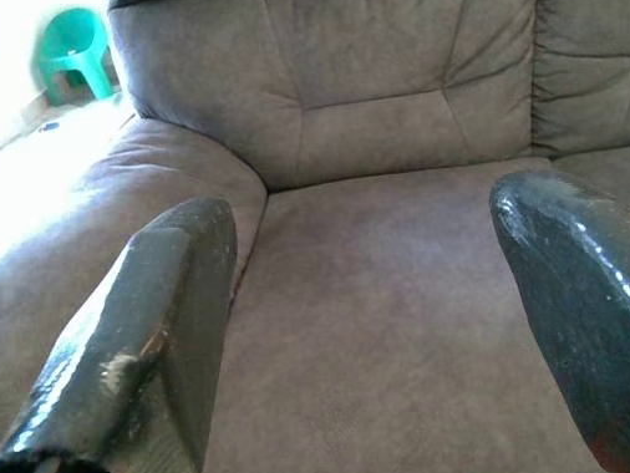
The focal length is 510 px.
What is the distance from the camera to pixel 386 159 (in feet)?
2.68

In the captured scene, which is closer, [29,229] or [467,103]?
[29,229]

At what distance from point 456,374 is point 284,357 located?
17.8 centimetres

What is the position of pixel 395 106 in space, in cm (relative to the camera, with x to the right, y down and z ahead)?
(12.7, -20.7, 79.5)

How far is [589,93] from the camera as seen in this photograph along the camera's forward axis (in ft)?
2.57

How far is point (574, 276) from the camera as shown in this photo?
2.75 inches

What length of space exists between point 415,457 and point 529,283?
42.6 centimetres

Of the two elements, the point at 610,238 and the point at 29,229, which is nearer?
the point at 610,238

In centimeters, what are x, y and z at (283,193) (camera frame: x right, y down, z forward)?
(-5.4, -7.3, 85.0)

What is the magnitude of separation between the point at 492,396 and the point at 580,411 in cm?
43.8

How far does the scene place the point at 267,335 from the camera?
0.57m

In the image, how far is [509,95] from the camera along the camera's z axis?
797 millimetres

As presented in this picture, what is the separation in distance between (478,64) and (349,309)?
46.5cm

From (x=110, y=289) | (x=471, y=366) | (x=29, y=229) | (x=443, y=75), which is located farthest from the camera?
(x=443, y=75)

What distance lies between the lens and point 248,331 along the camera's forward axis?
584mm

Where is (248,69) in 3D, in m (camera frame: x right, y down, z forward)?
(-0.106, -0.266, 0.794)

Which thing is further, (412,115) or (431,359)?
(412,115)

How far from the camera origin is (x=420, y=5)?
75.9 cm

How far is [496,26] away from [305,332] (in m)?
0.56

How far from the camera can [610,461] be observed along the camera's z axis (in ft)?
0.23

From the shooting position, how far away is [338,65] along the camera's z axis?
0.78 m

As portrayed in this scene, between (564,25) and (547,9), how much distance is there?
37mm

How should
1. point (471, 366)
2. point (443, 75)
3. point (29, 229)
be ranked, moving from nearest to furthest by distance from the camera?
point (471, 366)
point (29, 229)
point (443, 75)
